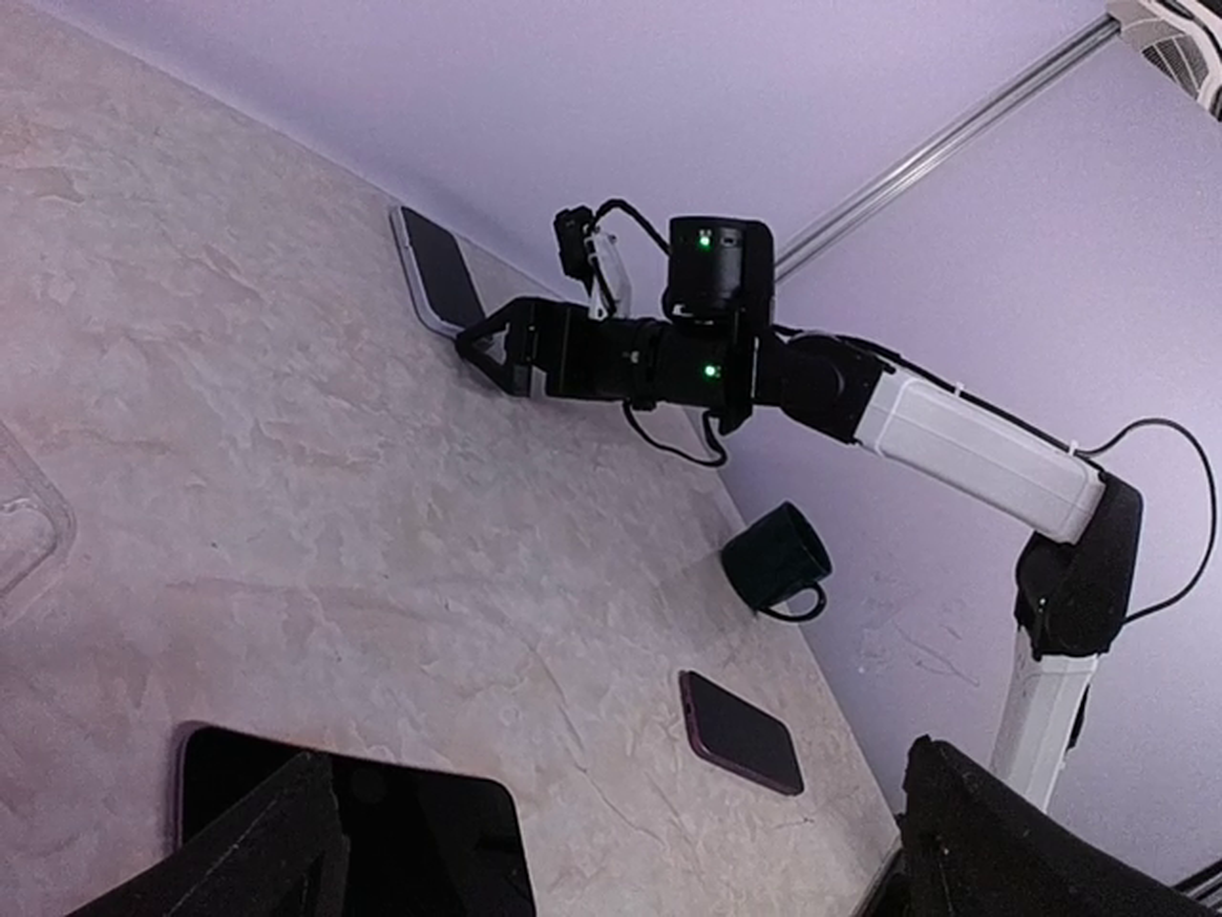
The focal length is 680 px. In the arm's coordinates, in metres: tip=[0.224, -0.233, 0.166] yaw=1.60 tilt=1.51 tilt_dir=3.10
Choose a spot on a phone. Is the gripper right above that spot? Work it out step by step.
Phone: at (736, 736)
Spot straight below the gripper: below the image
Offset right in the image ≈ 0.300 m
Offset up in the image ≈ 0.234 m
Image right, in the arm's axes = (cos(yaw), sin(yaw)) = (cos(1.60), sin(1.60)) = (-0.029, 1.000)
Image up, in the arm's axes = (-sin(yaw), cos(yaw)) = (-1.000, -0.029)
Move = offset right × image right + offset up × image up = 0.300 × (-0.029, 1.000) + 0.234 × (-1.000, -0.029) = (-0.243, 0.293) m
New position = tip + move = (0.224, -0.233) + (-0.243, 0.293) = (-0.019, 0.060) m
Distance to move = √((-0.243)² + 0.293²) = 0.381 m
Lined up (within 0.02 m)? 0.381 ≥ 0.02, so no
